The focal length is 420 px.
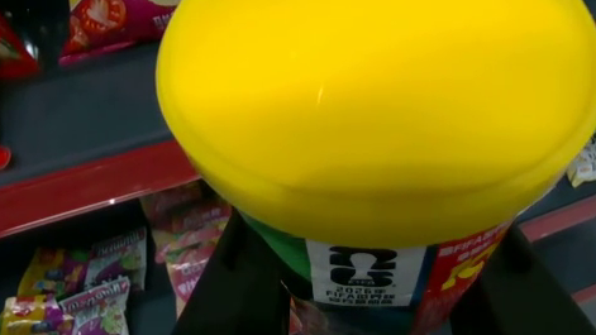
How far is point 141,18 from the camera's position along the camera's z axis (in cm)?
42.6

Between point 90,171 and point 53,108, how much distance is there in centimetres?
10.4

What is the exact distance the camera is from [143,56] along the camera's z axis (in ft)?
1.423

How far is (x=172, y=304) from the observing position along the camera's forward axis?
0.687m

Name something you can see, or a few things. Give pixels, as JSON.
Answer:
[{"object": "yellow-lidded can", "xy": [382, 67]}]

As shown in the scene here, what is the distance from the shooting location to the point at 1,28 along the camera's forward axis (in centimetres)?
43.9

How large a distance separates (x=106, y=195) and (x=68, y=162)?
3.7 cm

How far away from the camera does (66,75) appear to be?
431 millimetres

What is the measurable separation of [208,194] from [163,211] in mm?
88

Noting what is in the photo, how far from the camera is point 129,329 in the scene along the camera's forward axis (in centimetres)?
66.8

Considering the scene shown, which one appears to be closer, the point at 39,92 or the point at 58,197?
the point at 58,197

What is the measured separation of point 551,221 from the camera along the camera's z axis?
71.6cm

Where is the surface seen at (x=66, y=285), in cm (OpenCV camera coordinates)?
(-39.2, 20.0, 73.1)

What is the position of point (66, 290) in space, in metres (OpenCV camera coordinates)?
(-0.386, 0.206, 0.720)

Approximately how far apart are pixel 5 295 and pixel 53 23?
500 mm

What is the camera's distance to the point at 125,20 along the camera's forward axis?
424 mm

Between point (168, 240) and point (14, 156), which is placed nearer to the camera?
point (14, 156)

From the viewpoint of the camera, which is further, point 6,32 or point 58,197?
point 6,32
